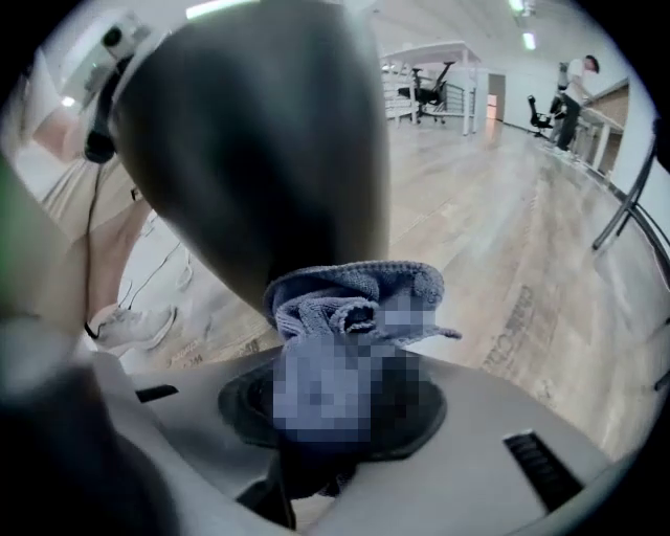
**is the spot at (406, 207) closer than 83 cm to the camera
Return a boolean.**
True

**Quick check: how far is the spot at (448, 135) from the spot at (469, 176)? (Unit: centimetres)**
106.6

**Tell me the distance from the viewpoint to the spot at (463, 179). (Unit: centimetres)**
38.1

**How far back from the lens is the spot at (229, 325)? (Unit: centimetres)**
24.2

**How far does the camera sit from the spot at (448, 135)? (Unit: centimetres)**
91.7

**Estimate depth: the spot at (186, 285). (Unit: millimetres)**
360

